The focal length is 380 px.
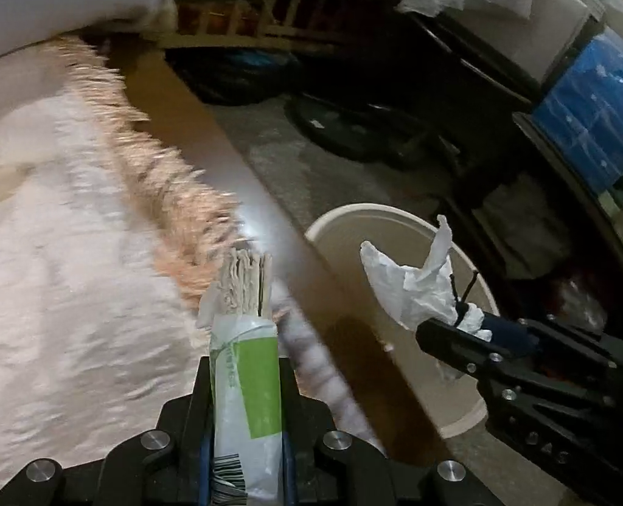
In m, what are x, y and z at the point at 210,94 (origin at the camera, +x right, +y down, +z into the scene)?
(-0.280, -0.475, 1.014)

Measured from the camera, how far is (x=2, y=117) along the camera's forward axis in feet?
0.63

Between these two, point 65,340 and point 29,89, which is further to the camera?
point 29,89

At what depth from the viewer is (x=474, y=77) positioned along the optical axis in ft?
2.99

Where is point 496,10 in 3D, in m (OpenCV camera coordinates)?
(0.567, -0.696, 0.819)

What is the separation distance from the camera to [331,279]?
230 mm

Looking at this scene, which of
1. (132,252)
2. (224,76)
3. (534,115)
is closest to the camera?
(132,252)

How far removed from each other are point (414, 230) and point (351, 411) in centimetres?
32.2

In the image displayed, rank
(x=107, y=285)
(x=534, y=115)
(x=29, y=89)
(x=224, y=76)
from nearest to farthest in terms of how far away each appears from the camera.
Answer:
(x=107, y=285), (x=29, y=89), (x=534, y=115), (x=224, y=76)

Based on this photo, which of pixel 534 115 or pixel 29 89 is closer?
pixel 29 89

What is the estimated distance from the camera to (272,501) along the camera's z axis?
0.232 feet

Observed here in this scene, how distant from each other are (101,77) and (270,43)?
895 mm

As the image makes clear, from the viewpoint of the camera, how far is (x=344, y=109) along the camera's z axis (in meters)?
1.23

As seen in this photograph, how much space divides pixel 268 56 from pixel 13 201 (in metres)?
1.02

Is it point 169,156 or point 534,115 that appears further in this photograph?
point 534,115

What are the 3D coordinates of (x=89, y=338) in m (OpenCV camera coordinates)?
(-0.094, 0.036, 0.137)

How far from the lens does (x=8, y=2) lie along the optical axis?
0.16 meters

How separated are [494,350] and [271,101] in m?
1.18

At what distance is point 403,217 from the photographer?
44.4 centimetres

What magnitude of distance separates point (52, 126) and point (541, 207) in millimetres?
1038

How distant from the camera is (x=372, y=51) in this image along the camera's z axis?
3.637ft

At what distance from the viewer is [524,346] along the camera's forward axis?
0.17 m

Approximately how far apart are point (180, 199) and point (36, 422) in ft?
0.43
